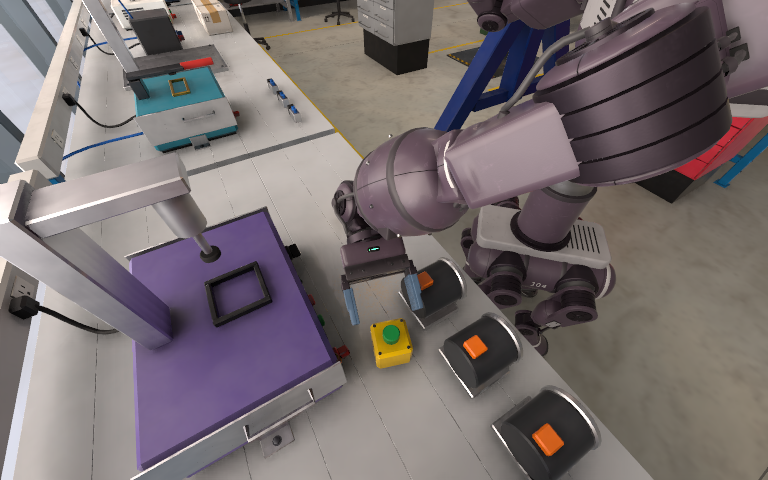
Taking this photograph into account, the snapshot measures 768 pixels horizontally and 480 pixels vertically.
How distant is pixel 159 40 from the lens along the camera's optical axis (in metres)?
1.407

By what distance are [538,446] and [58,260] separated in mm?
538

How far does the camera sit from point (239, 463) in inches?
16.83

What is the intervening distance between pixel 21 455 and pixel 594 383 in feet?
5.524

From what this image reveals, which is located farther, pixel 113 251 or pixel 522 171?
pixel 113 251

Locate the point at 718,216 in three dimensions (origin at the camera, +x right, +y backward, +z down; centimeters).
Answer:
(212.7, -193.2, -14.9)

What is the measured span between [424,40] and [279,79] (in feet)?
8.654

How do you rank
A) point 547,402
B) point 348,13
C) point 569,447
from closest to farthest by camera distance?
point 569,447 → point 547,402 → point 348,13

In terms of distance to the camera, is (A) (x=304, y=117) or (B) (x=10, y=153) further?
(B) (x=10, y=153)

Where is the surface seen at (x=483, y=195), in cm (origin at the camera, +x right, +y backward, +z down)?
(8.9, -27.2, -4.0)

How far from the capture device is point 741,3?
22.4cm

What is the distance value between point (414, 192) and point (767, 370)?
202.4 cm

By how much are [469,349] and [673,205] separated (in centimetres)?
240.7

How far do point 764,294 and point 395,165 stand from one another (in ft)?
7.688

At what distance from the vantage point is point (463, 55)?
12.208ft

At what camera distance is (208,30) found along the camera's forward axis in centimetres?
162.3

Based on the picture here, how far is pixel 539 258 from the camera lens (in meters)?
1.030

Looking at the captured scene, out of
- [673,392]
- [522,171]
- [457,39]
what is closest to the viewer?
[522,171]

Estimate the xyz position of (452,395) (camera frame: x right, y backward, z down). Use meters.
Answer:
(0.109, -0.482, 0.247)

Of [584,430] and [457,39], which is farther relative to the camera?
[457,39]

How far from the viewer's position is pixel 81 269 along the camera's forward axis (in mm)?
294

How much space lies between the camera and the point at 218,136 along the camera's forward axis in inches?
38.17

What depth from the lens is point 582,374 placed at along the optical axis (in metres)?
1.318
